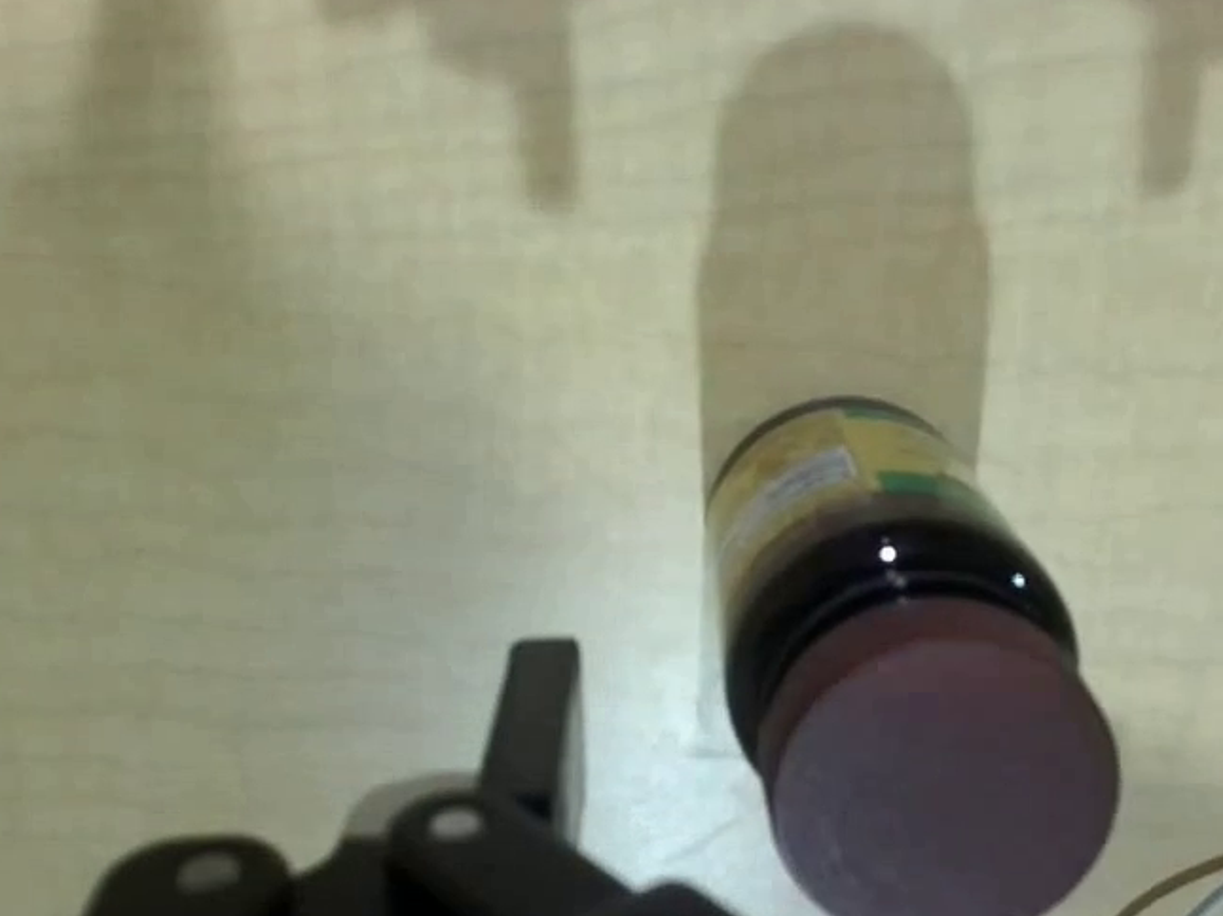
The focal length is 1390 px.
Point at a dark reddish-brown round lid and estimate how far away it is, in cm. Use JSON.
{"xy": [935, 748], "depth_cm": 15.6}
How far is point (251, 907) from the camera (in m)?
0.10
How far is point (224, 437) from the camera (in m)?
0.23
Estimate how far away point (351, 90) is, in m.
0.22
